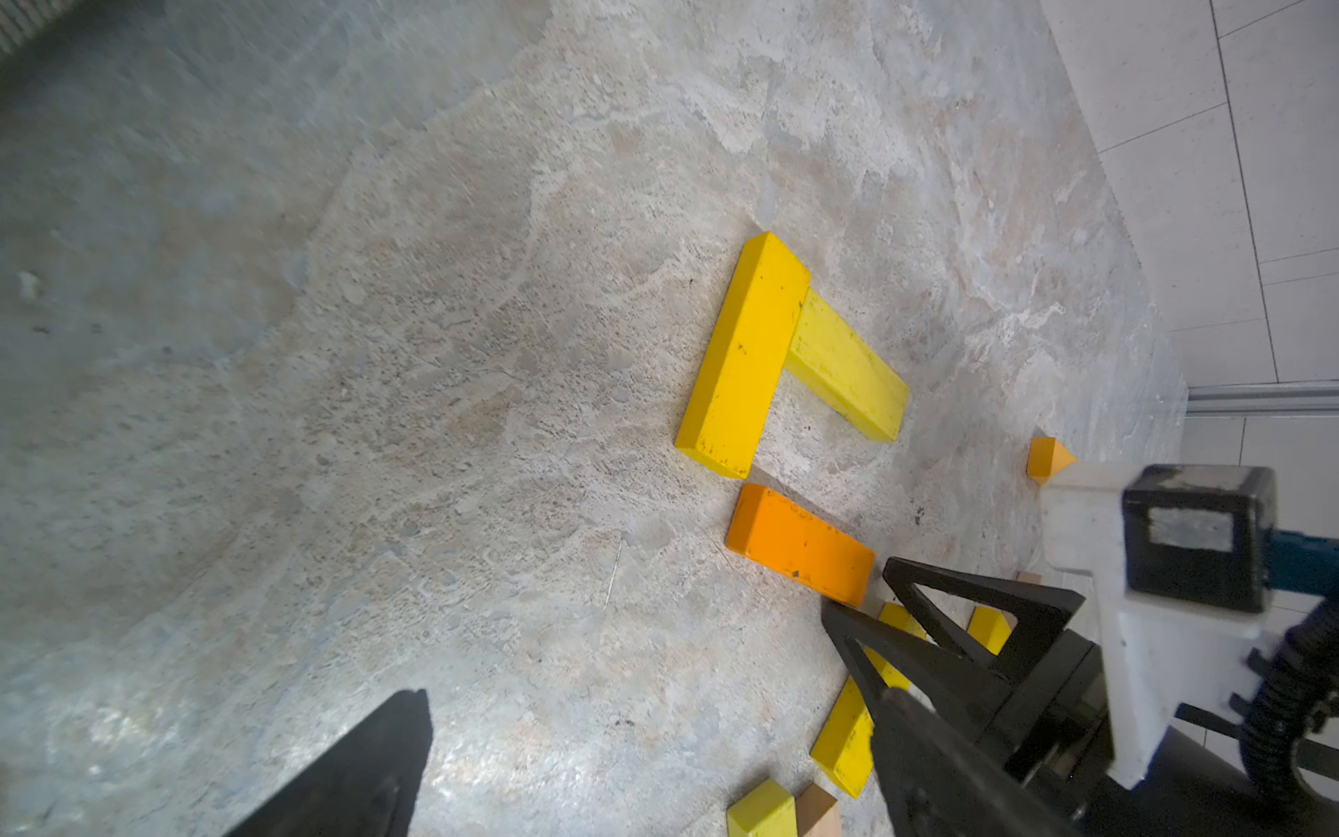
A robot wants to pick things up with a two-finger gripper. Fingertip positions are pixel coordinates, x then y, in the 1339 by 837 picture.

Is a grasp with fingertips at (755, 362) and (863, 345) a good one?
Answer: No

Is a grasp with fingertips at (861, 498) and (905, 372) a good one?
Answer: No

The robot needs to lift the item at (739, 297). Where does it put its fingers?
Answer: [[800, 407], [834, 305]]

